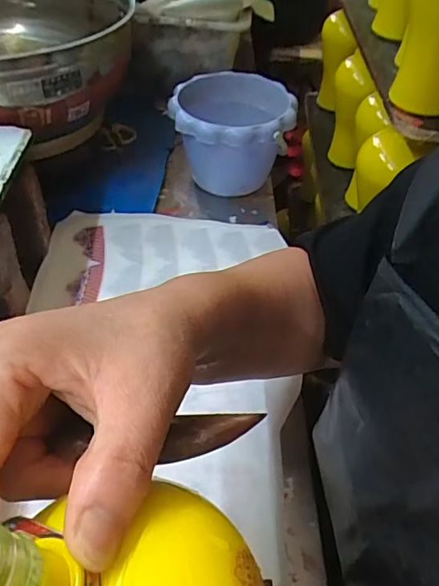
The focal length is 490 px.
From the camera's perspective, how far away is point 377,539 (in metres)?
0.266

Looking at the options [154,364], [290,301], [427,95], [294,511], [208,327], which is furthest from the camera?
[427,95]

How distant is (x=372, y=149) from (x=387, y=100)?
0.240 ft

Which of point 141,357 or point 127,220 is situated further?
point 127,220

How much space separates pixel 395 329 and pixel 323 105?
2.868ft

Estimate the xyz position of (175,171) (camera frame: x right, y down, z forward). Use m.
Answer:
(-0.063, -0.177, 0.718)

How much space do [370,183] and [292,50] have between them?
6.127ft

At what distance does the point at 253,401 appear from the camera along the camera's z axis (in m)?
0.448

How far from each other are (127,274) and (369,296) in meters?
0.358

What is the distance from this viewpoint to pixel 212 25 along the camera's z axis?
2.684ft

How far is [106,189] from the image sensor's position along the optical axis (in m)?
0.656

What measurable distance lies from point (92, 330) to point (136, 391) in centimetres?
3.1

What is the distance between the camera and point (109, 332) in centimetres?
18.3

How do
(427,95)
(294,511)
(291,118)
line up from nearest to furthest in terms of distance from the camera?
(294,511), (427,95), (291,118)

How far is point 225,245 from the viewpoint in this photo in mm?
614

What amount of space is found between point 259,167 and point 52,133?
9.97 inches

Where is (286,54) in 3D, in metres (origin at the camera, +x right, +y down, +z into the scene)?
(0.295, -1.040, 2.166)

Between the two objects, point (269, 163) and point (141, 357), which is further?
point (269, 163)

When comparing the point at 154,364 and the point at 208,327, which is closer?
the point at 154,364

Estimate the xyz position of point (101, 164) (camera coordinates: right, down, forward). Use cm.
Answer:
(-15.9, -17.4, 66.6)

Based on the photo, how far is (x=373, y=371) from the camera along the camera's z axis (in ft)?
0.860

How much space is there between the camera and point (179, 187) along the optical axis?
71.0 cm

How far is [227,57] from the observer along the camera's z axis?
0.818m
